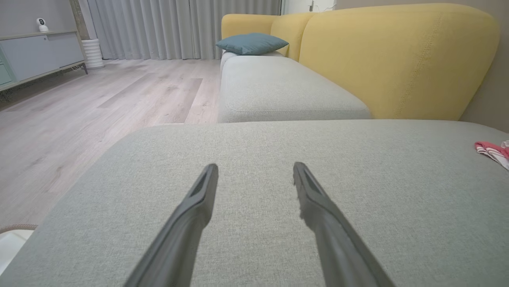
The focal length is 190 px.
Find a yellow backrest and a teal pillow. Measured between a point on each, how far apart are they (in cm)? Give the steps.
Yellow backrest: at (407, 54), depth ≈ 60.1 cm
Teal pillow: at (255, 43), depth ≈ 159.1 cm
Offset across the image ≈ 75.7 cm
Depth offset = 159.1 − 60.1 = 99.0 cm
Total distance = √(offset across the image² + depth offset²) = √(75.7² + 99.0²) = 124.6 cm
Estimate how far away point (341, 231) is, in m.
0.065
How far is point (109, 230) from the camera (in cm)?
22.8
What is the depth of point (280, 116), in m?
0.653
